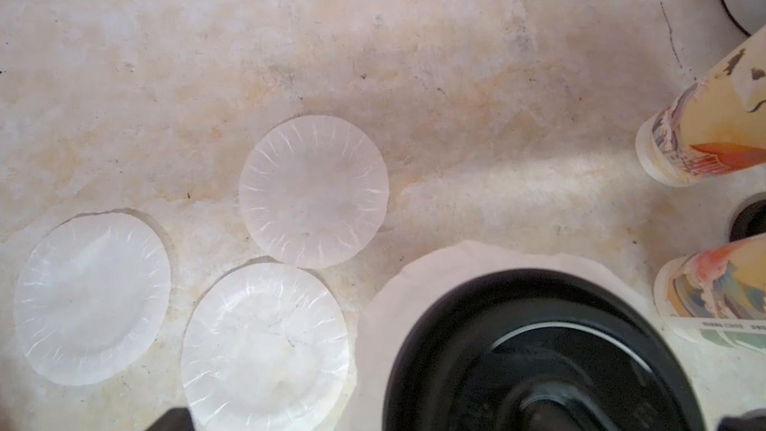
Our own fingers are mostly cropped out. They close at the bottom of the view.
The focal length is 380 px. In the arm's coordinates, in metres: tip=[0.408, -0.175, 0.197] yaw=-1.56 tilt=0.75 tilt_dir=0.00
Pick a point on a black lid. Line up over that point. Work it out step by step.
Black lid: at (462, 398)
Spot straight below the gripper: (355, 418)
Gap right in the picture ≈ 0.027 m
Gap up in the picture ≈ 0.007 m
Picture right, in the arm's axes = (cos(yaw), sin(yaw)) = (cos(-1.56), sin(-1.56)) = (0.011, -1.000)
Picture up, in the arm's axes = (-sin(yaw), cos(yaw)) = (1.000, 0.011)
Move = gap right × picture right + gap up × picture up = 0.027 × (0.011, -1.000) + 0.007 × (1.000, 0.011) = (0.007, -0.027) m
Target = tip + move = (0.408, -0.175) + (0.007, -0.027) = (0.415, -0.202) m
Distance to move = √(0.007² + (-0.027)²) = 0.028 m
Lined up before the move (within 0.02 m)? 0.028 ≥ 0.02, so no
